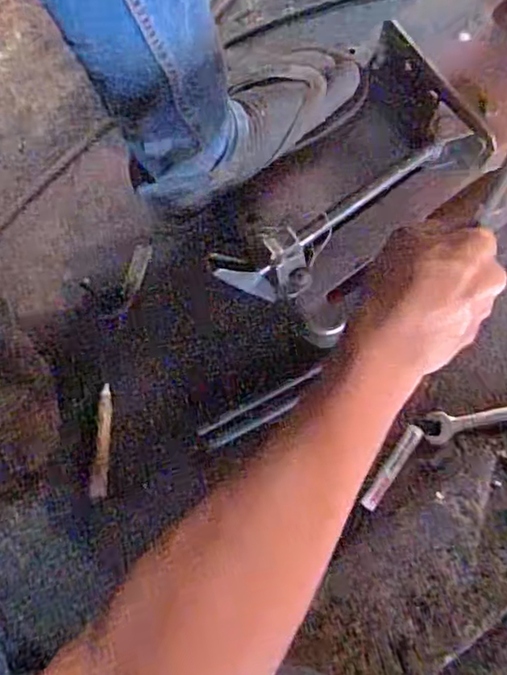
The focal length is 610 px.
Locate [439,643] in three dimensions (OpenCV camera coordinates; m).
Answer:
(0.172, 0.281, 0.576)

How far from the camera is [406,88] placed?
0.614 meters

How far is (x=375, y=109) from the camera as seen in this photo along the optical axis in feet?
2.065

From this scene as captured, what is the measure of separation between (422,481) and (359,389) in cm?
32.9

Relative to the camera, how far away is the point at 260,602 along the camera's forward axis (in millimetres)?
293

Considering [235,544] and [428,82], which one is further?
[428,82]

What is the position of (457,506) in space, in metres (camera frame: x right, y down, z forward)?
(0.202, 0.166, 0.610)

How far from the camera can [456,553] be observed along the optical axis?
597 millimetres

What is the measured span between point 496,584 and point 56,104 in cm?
73.6

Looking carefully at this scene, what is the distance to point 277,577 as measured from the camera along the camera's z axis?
0.302m

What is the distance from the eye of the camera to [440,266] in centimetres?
36.2

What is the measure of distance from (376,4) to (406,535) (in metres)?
0.630

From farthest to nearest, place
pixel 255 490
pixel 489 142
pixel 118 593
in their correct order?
pixel 489 142 → pixel 255 490 → pixel 118 593

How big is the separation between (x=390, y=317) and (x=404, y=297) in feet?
0.050

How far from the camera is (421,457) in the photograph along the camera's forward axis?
655mm

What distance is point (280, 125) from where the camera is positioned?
23.81 inches

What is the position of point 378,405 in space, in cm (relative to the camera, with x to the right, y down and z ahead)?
(7.1, 3.8, 34.9)

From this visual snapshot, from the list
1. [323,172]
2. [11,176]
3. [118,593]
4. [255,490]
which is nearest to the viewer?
[118,593]

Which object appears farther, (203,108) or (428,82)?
(428,82)

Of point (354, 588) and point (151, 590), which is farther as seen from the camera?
point (354, 588)

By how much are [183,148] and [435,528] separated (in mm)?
432

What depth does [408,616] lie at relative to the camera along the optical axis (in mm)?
584

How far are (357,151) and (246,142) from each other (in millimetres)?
131
